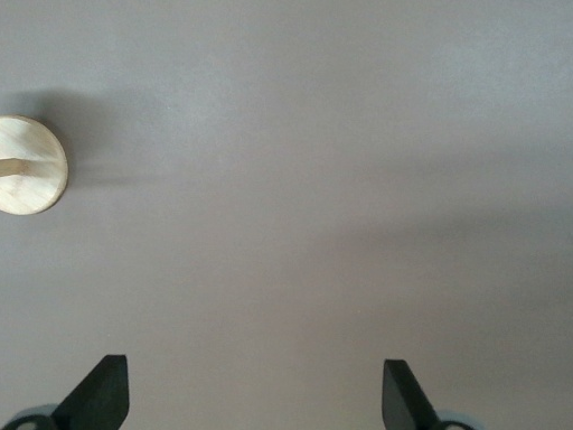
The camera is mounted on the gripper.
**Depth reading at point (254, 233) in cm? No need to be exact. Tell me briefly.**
Point (254, 233) sits about 59 centimetres away.

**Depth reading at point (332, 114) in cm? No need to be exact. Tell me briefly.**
Point (332, 114) sits about 56 centimetres away.

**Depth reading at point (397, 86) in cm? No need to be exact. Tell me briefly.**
Point (397, 86) sits about 55 centimetres away.

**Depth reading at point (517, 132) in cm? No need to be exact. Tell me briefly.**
Point (517, 132) sits about 56 centimetres away.

